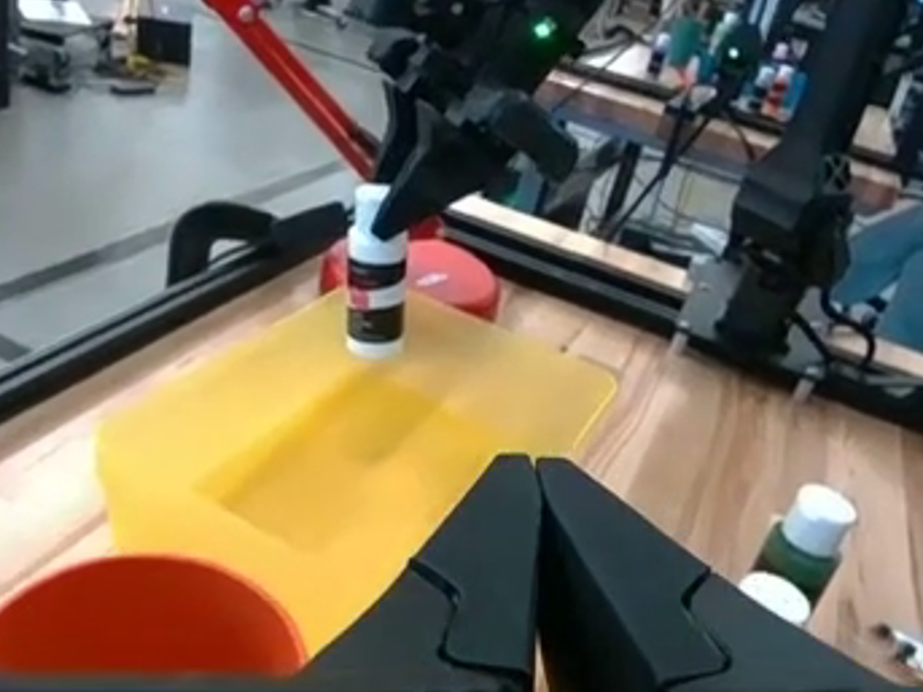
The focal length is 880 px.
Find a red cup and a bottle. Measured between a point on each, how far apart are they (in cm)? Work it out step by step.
Red cup: pixel (135, 612), depth ≈ 26.1 cm
Bottle: pixel (805, 539), depth ≈ 40.8 cm
Offset in the image plane ≈ 26.1 cm
Depth offset = 40.8 - 26.1 = 14.7 cm
Total distance = √(offset in the image plane² + depth offset²) = √(26.1² + 14.7²) = 30.0 cm
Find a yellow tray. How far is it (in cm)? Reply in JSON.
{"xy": [291, 464], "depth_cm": 50.3}
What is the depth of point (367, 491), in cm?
49.5
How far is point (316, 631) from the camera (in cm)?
34.8
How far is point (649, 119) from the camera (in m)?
1.717
